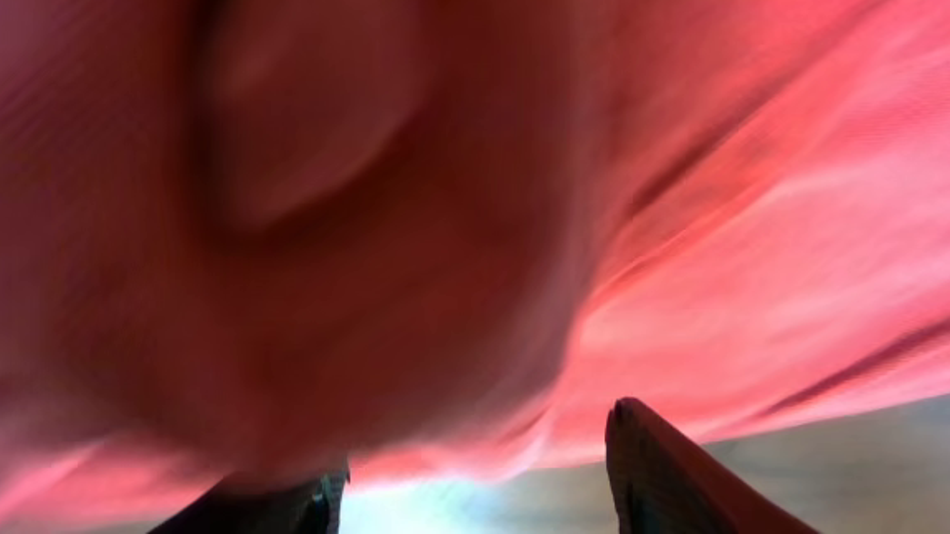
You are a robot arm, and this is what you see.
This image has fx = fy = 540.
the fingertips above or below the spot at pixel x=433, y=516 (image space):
Above.
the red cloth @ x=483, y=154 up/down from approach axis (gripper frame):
Up by 0.041 metres.
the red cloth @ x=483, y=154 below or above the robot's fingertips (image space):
Above.
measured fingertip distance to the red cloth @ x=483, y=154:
0.050 metres.
